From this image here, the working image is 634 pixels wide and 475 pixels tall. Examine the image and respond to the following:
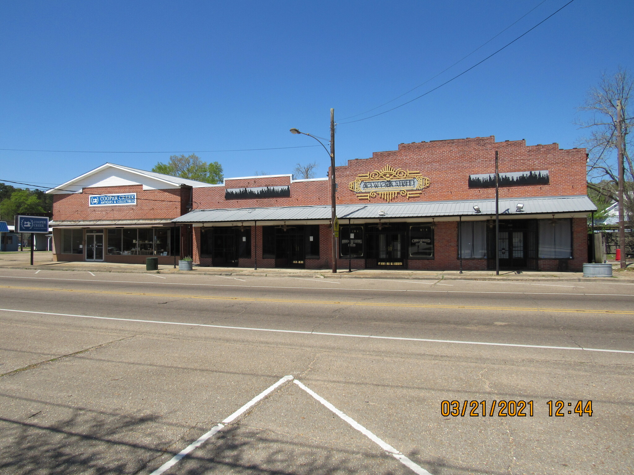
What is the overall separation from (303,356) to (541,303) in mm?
7948

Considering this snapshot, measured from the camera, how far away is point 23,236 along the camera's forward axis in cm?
5916

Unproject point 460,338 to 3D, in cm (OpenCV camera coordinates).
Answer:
(262, 185, 734)

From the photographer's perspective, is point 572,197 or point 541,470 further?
point 572,197

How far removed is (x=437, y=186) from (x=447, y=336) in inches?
639

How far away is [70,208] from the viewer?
3216 cm

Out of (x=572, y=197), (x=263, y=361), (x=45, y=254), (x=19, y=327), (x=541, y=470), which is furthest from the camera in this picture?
(x=45, y=254)

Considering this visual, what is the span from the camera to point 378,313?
32.9ft

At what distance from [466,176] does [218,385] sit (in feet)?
64.9

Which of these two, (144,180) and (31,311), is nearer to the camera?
(31,311)

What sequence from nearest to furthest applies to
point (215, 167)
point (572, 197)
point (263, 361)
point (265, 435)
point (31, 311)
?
point (265, 435) < point (263, 361) < point (31, 311) < point (572, 197) < point (215, 167)

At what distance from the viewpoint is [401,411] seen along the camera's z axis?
436cm

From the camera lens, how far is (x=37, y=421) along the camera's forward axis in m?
4.29

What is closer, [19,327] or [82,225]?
[19,327]

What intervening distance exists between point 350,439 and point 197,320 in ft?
21.2

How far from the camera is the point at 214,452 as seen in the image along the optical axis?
3.57 metres

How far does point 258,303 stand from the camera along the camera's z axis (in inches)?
466

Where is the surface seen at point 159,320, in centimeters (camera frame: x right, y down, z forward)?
(-369, 196, 944)

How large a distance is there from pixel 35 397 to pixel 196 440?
2611mm

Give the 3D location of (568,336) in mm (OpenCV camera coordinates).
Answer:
(4625, 1817, 7387)

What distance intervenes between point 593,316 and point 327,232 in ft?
53.3

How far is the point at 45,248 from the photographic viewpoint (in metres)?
56.4

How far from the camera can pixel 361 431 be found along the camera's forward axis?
390 centimetres
